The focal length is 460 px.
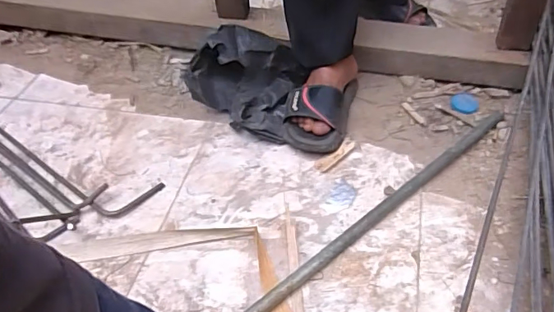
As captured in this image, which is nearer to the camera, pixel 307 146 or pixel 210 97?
pixel 307 146

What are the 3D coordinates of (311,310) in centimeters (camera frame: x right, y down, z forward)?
(4.7, 21.3, 61.0)

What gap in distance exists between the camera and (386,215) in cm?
70.8

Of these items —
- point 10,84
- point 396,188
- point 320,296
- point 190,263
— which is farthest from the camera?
point 10,84

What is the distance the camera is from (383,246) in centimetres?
67.7

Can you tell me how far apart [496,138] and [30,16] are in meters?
1.06

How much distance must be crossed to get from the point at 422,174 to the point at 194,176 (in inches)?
15.26

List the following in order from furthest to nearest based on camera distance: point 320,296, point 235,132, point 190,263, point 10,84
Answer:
point 10,84 → point 235,132 → point 190,263 → point 320,296

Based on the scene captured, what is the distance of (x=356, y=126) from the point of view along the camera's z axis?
2.968 ft

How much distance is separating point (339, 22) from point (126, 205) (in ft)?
1.62

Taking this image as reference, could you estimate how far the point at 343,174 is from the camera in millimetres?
794

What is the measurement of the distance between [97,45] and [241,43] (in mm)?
443

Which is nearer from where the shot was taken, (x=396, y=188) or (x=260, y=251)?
(x=260, y=251)

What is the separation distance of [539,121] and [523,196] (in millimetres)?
129

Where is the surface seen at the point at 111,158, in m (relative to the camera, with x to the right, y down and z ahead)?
(-0.282, 0.011, 0.866)

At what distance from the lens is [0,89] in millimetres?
1051

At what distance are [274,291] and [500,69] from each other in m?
0.67

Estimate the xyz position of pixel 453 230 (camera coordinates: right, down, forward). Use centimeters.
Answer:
(28.0, 11.8, 68.9)

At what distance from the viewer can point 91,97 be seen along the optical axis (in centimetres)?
100.4

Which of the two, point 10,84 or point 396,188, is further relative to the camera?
point 10,84

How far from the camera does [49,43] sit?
46.60 inches

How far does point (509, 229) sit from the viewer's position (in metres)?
0.68

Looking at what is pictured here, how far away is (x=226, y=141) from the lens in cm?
87.9
